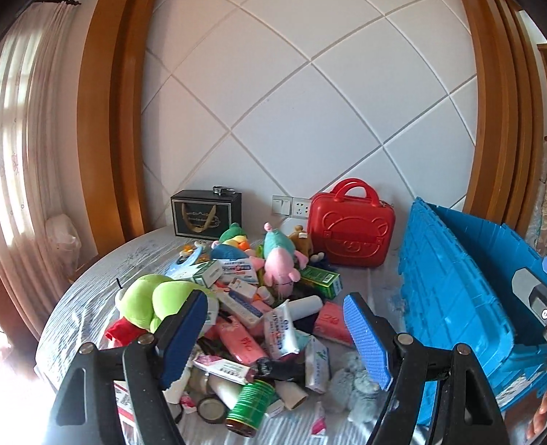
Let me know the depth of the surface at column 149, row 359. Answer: ~0.060 m
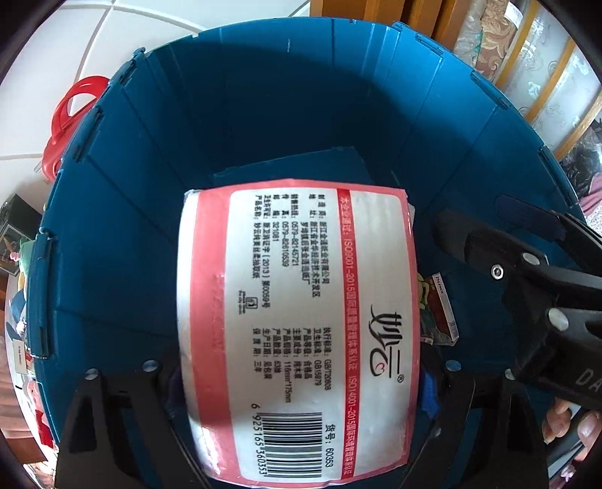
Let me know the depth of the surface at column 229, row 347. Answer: ~0.064 m
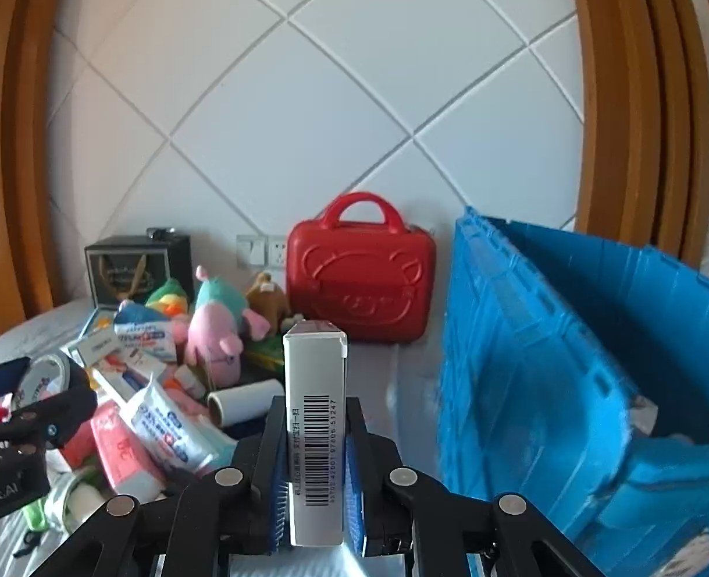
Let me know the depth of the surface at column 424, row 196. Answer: ~0.816 m
